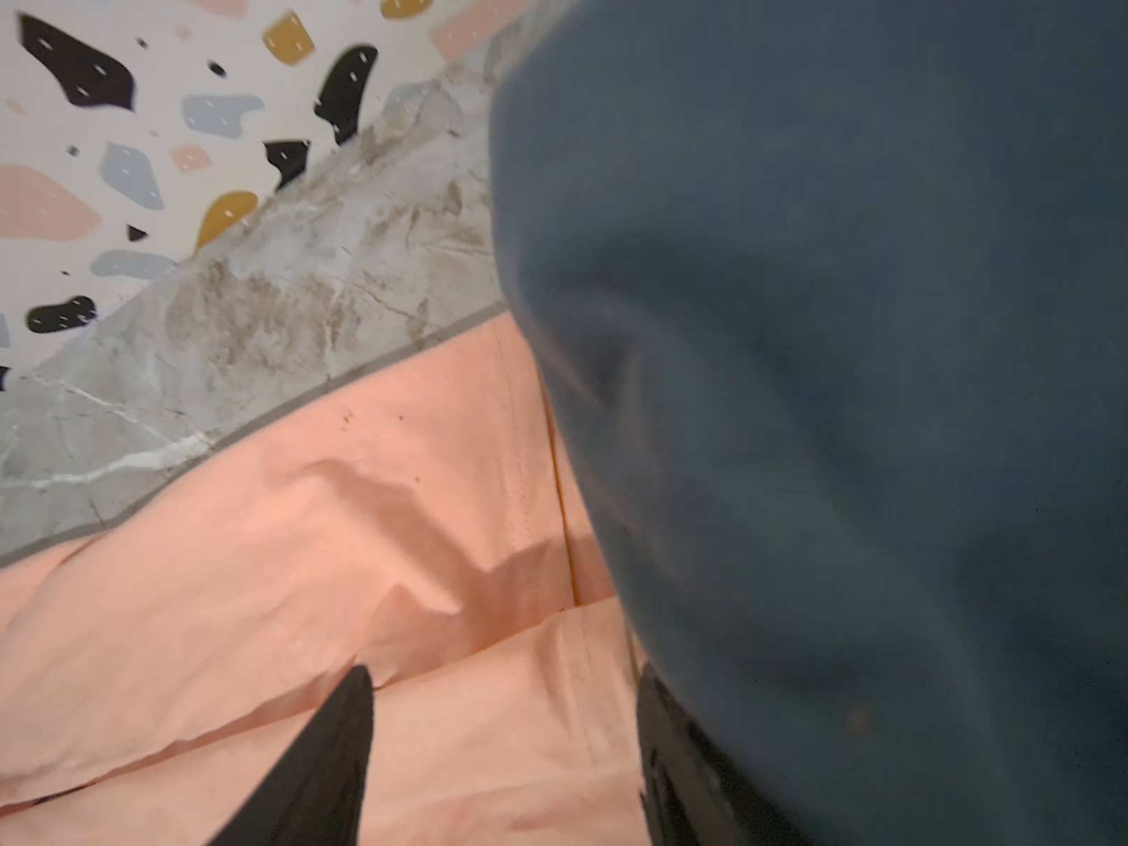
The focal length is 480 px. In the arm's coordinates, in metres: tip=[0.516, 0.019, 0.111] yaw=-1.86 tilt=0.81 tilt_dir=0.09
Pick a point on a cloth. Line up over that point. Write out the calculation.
Cloth: pixel (123, 674)
Spot straight below the gripper: (586, 629)
Gap right in the image ≈ -0.241 m
Gap up in the image ≈ -0.029 m
Image right, in the arm's axes = (cos(yaw), sin(yaw)) = (cos(-1.86), sin(-1.86)) = (-0.285, -0.958)
Image up, in the arm's axes = (-sin(yaw), cos(yaw)) = (0.958, -0.285)
Move = gap right · image right + gap up · image up = -0.241 · (-0.285, -0.958) + (-0.029) · (0.958, -0.285) = (0.041, 0.239) m
Goal = tip + move = (0.516, 0.019) + (0.041, 0.239) = (0.557, 0.258) m
Distance to move = √(0.041² + 0.239²) = 0.242 m
Already lined up (within 0.02 m)? 0.242 ≥ 0.02, so no
